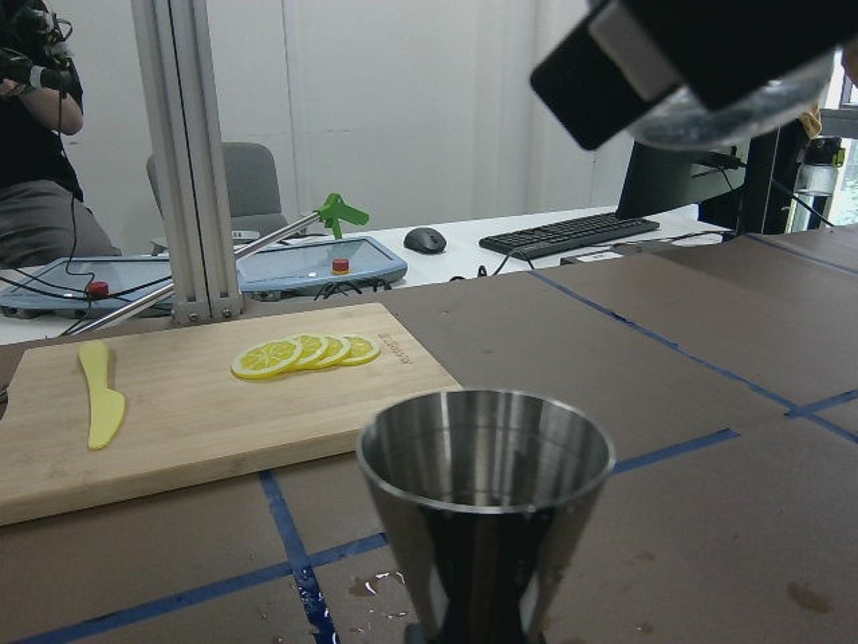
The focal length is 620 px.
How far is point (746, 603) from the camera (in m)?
0.310
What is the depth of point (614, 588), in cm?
32.0
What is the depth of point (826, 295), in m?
0.742
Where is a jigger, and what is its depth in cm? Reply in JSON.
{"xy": [487, 476], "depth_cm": 16.5}
